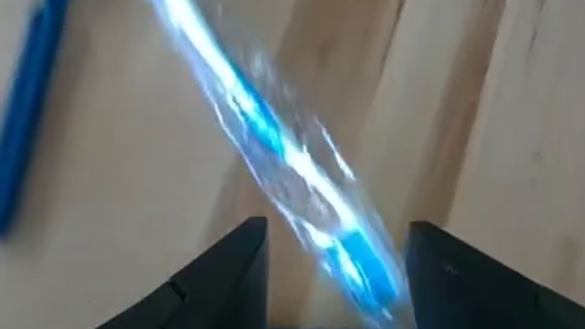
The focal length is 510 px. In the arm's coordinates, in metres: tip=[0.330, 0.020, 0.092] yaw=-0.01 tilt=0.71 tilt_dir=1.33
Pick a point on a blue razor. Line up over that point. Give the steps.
Blue razor: pixel (25, 81)
Spot straight below the gripper: (279, 288)
Gap right in the picture: about -0.095 m
Gap up in the picture: about 0.071 m
Picture right, in the arm's axes = (cos(yaw), sin(yaw)) = (cos(-0.01), sin(-0.01)) = (1.000, -0.010)
Picture up, in the arm's axes = (-sin(yaw), cos(yaw)) = (0.010, 1.000)
Move = gap right * picture right + gap up * picture up = -0.095 * (1.000, -0.010) + 0.071 * (0.010, 1.000) = (-0.094, 0.072) m
Goal = tip + move = (0.330, 0.020) + (-0.094, 0.072) = (0.236, 0.092) m
Length of the move = sqrt((-0.094)^2 + 0.072^2) = 0.118 m
Lined up to begin with (within 0.02 m)? 0.118 >= 0.02, so no
